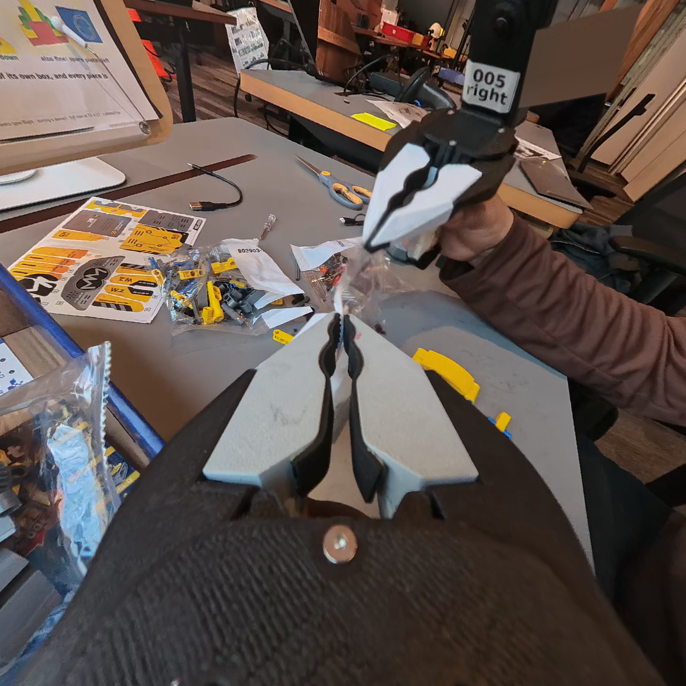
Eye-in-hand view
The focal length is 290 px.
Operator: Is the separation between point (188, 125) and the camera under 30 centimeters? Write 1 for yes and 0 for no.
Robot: 0
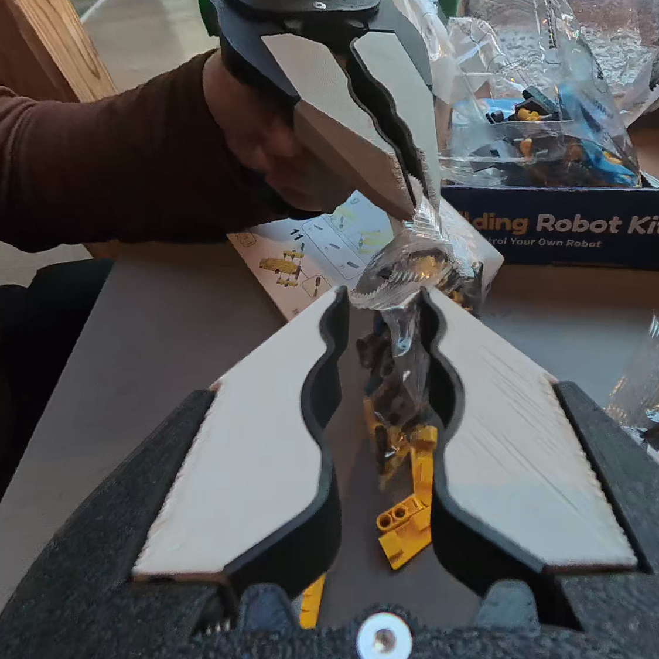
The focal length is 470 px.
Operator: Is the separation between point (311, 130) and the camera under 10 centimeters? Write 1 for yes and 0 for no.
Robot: 0
